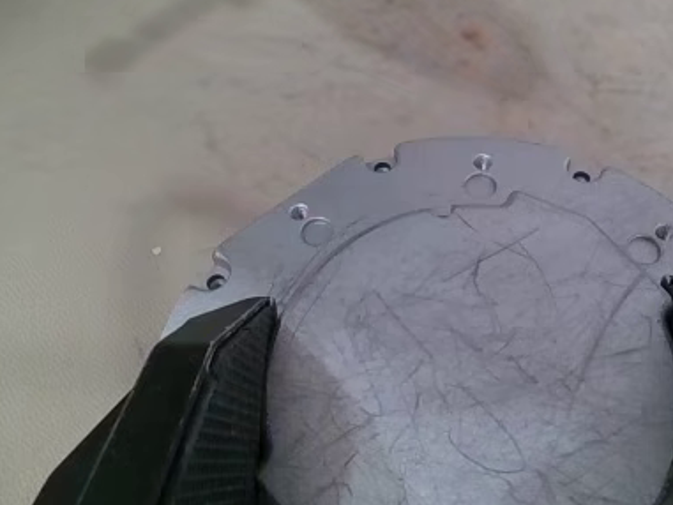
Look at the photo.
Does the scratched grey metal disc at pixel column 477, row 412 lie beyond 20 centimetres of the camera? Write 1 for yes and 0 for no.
0
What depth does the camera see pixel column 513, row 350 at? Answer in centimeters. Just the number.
9.4
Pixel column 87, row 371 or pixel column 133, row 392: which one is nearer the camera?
pixel column 133, row 392
